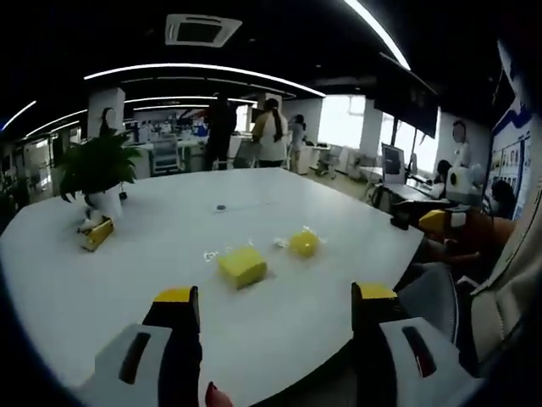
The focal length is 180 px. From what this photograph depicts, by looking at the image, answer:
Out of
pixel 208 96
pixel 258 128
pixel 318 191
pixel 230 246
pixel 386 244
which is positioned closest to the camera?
pixel 230 246

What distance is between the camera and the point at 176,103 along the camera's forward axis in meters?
4.885

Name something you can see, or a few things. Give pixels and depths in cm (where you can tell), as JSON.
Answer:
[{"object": "rounder block", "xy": [305, 243], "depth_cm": 45.4}, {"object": "cuboid block", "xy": [241, 264], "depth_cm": 35.0}, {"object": "potted plant", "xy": [97, 170]}, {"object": "white table", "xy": [128, 263], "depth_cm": 31.8}]

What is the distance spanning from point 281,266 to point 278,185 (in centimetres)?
64.6

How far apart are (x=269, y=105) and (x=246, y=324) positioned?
7.620 ft

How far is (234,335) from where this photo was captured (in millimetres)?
234

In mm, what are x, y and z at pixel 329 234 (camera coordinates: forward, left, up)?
(570, -180, -102)

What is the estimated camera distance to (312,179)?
14.113 ft

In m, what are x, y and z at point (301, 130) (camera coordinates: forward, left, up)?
(3.614, -0.587, 1.579)

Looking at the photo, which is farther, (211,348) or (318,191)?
(318,191)

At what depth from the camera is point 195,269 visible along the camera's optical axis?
0.364 m

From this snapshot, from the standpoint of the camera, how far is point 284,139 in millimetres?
2250

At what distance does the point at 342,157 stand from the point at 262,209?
4612 mm

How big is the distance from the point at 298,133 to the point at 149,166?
300.5 centimetres

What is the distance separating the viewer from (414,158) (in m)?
1.475

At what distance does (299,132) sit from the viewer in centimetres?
360.2

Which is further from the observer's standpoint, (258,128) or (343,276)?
(258,128)

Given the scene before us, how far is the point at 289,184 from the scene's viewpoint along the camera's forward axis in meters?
1.058
